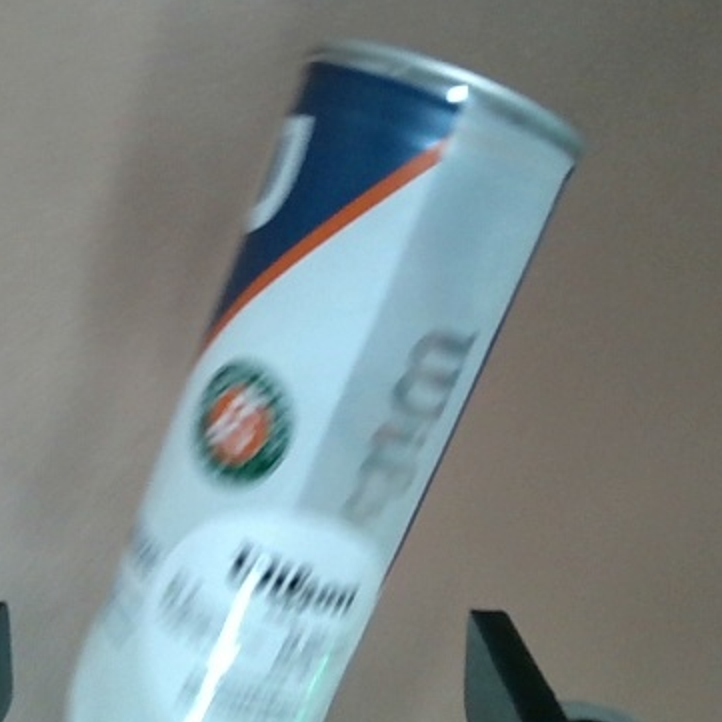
Is the gripper pointing at the can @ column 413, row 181 tightly enough, meaning within 5 centimeters? (Y/N)

N

How far off is the can from whoever took this picture? Tell me briefly.

Roughly 16.8 centimeters.

